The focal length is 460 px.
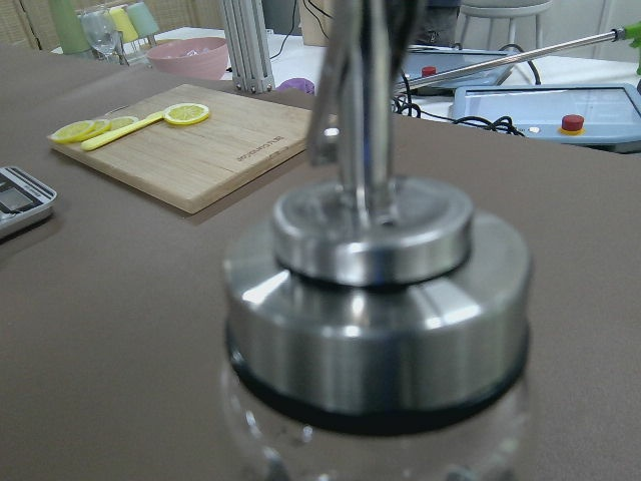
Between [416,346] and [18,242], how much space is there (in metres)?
0.425

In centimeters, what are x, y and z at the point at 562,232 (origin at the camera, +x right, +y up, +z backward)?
(19.5, 0.5, -37.4)

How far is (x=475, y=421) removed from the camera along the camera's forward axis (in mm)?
246

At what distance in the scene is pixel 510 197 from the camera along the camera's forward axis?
42.3 cm

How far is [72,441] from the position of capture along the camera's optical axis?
0.264 metres

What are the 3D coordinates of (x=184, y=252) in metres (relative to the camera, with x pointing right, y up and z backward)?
(-0.120, -0.011, -0.406)

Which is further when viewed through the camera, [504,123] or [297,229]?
[504,123]

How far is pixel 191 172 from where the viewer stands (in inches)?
19.53

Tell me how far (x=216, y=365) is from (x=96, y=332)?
0.103 meters

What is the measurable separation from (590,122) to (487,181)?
0.375 meters

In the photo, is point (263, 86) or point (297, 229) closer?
point (297, 229)

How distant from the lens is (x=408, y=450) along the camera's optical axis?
0.751ft

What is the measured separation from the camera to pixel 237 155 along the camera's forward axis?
0.519m

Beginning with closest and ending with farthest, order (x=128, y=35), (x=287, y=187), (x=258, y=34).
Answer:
(x=287, y=187) < (x=258, y=34) < (x=128, y=35)

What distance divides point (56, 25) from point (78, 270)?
1.162 meters

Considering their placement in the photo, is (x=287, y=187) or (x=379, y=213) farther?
(x=287, y=187)

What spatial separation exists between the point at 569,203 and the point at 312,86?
0.746 metres

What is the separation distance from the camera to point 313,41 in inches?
54.71

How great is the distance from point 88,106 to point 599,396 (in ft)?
2.692

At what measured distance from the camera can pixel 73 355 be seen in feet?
1.044

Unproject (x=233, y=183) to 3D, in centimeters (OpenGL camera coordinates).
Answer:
(-9.1, 5.7, -48.2)

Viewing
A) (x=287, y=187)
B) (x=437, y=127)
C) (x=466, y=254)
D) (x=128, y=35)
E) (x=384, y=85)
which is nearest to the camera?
(x=384, y=85)

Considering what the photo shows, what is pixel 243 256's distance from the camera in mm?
253
